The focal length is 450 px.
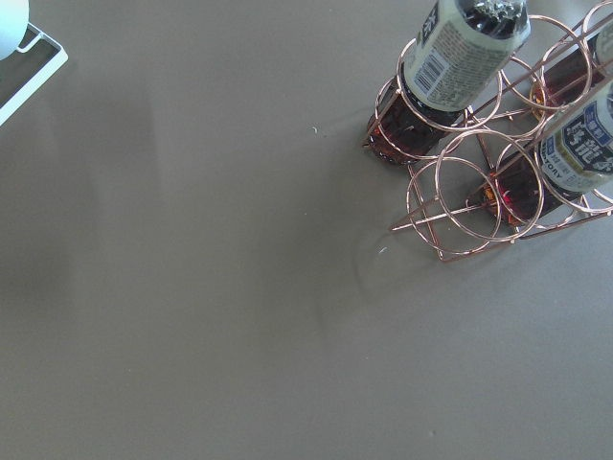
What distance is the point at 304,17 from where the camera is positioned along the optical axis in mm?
481

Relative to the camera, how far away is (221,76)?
450 millimetres

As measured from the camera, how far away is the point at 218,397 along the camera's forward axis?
0.382 metres

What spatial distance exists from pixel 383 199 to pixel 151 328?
0.817 ft

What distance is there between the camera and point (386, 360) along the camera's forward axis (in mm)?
412

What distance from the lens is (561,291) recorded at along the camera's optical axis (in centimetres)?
45.8

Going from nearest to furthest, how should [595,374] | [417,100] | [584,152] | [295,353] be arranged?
[584,152] → [417,100] → [295,353] → [595,374]

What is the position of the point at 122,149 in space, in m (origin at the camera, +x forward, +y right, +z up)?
(0.417, -0.173, 0.078)

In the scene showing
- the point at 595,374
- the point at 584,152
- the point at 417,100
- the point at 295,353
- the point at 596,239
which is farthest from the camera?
the point at 596,239

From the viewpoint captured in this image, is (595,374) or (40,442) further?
(595,374)

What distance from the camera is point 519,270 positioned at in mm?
455

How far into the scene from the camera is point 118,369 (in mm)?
374

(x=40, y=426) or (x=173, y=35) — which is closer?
(x=40, y=426)

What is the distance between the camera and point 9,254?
1.248 ft

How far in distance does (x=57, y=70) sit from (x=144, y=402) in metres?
0.318

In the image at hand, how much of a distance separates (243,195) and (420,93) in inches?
7.22

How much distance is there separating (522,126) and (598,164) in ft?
0.641

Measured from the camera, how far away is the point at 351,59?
0.479 metres

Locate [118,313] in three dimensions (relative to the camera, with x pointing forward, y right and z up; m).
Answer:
(0.384, -0.162, -0.070)

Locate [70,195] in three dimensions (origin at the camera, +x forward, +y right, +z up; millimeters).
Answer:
(399, -212, 33)

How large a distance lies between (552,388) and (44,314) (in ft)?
1.543

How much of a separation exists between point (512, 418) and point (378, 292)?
0.172 m

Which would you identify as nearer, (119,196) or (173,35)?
(119,196)
